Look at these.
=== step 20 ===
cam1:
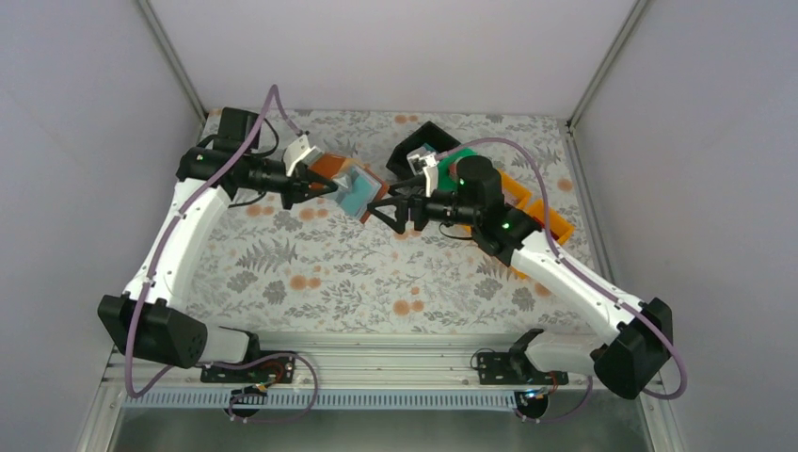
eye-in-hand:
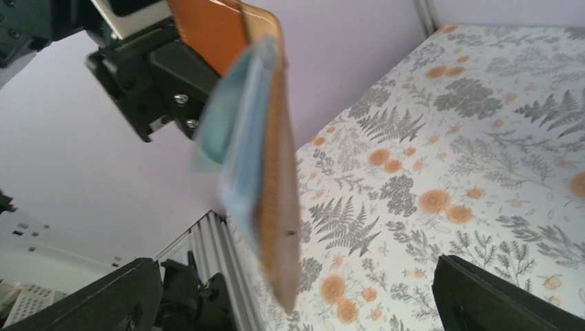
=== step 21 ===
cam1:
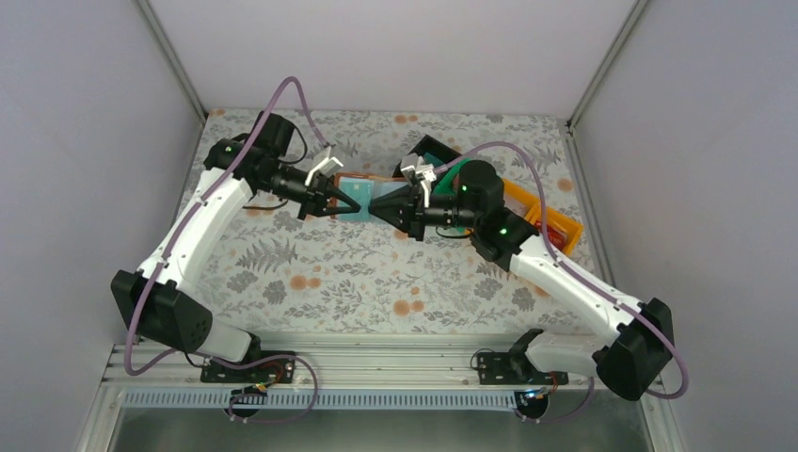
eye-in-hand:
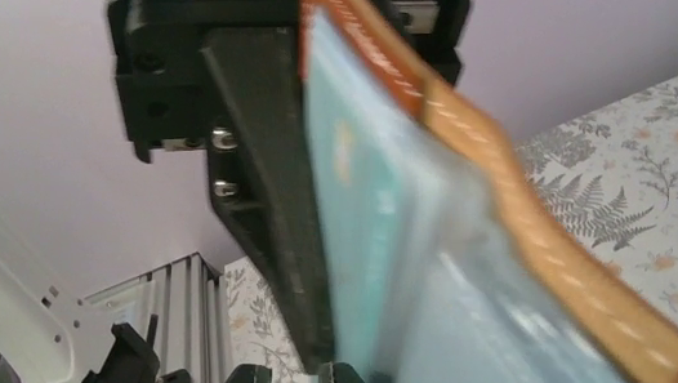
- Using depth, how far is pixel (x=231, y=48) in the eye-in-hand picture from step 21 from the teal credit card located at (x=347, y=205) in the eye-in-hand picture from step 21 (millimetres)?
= 53
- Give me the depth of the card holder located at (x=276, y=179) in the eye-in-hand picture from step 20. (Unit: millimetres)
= 80
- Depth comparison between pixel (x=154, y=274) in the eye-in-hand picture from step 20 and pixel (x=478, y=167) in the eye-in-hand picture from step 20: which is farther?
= pixel (x=478, y=167) in the eye-in-hand picture from step 20
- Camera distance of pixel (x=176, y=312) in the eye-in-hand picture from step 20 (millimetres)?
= 407
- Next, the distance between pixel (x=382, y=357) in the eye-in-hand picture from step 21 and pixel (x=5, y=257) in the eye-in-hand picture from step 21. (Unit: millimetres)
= 340
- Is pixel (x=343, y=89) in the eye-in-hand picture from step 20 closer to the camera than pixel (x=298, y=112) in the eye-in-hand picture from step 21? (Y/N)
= N
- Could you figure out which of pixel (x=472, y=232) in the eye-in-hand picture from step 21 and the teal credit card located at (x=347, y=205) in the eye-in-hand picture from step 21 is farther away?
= teal credit card located at (x=347, y=205) in the eye-in-hand picture from step 21
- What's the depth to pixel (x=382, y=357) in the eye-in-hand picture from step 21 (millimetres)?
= 92
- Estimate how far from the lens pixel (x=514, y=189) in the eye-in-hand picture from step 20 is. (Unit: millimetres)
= 377
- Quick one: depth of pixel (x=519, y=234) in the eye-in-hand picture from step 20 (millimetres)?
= 342
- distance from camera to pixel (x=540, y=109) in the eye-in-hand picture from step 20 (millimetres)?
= 430
